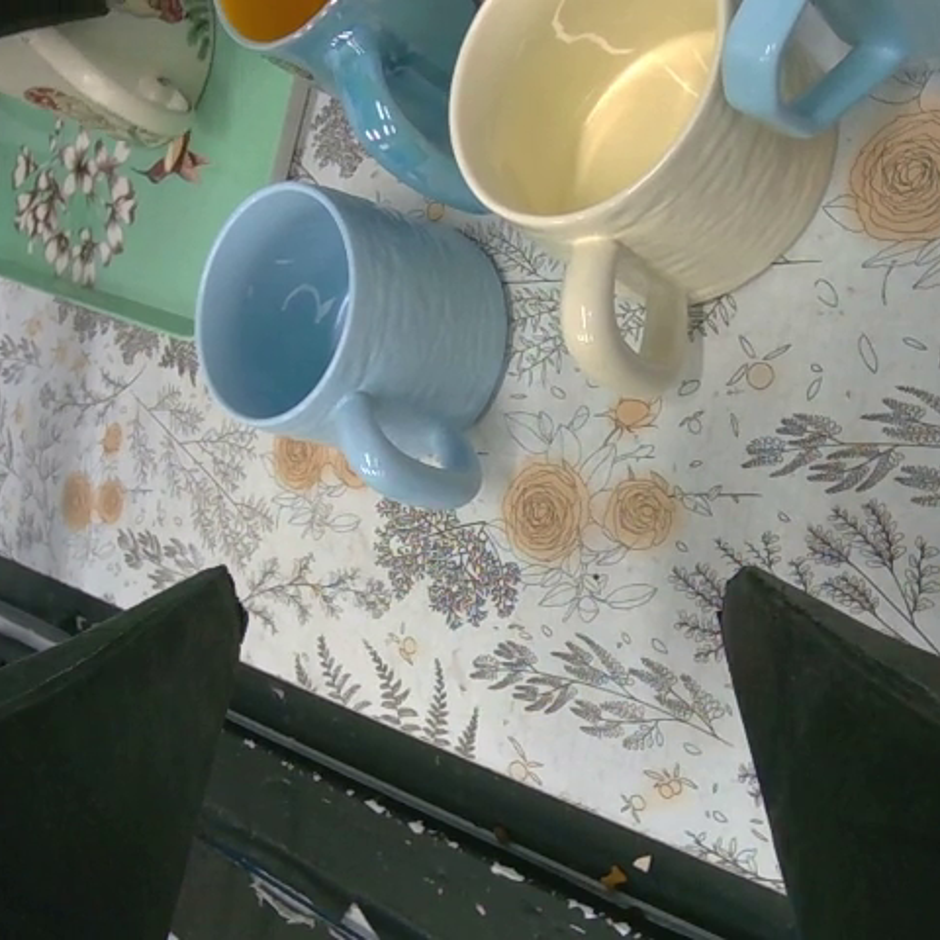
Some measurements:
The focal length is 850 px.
<question>Which object has the larger distance to the gripper's fingertips, the blue-handled mug at [375, 47] or the cream mug at [611, 155]?</question>
<answer>cream mug</answer>
<question>Which lateral direction should the end effector move to get clear of the light blue mug at [351, 331]?</question>
<answer>right</answer>
<question>Taking the light blue mug at [351, 331] as the starting point, is the cream mug at [611, 155] up or down in the frame?</question>
<answer>up</answer>
